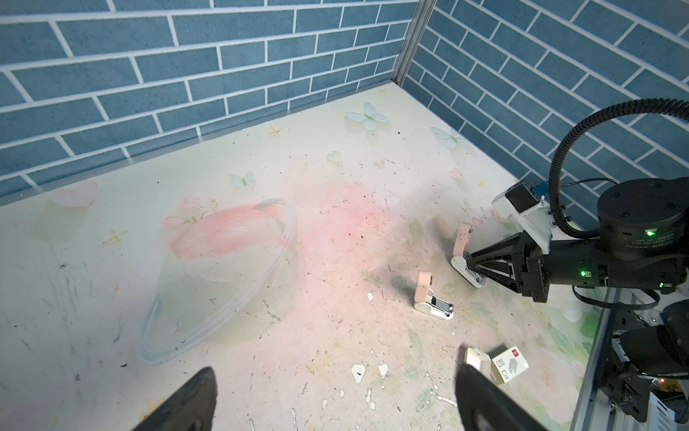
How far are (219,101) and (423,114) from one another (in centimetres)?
52.9

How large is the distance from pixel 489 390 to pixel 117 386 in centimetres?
35.1

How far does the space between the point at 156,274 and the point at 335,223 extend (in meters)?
0.27

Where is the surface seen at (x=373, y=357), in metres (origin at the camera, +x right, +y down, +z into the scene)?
(0.039, 0.180, 0.318)

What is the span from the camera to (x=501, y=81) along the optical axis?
0.66m

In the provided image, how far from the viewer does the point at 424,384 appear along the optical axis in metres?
0.32

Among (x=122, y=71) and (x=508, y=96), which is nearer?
(x=122, y=71)

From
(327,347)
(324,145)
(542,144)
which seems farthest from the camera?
(542,144)

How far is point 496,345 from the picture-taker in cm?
37.4

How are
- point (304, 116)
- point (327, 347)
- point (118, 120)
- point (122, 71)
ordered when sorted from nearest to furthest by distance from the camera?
1. point (327, 347)
2. point (122, 71)
3. point (118, 120)
4. point (304, 116)

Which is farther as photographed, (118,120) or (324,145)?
(324,145)

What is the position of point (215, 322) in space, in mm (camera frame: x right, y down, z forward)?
(-165, 128, 293)

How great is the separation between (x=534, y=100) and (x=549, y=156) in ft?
0.44

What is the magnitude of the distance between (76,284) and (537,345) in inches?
26.07

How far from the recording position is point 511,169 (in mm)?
708

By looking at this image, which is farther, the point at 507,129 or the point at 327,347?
the point at 507,129

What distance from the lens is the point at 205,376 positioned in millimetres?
82

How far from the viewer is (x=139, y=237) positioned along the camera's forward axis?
0.33 metres

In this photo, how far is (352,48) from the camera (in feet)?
2.07

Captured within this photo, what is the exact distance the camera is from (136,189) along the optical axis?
1.212 ft

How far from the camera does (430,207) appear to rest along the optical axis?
0.51 meters

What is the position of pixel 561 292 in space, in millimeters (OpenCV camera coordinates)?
(411, 139, 471)

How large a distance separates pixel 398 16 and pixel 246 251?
2.216ft
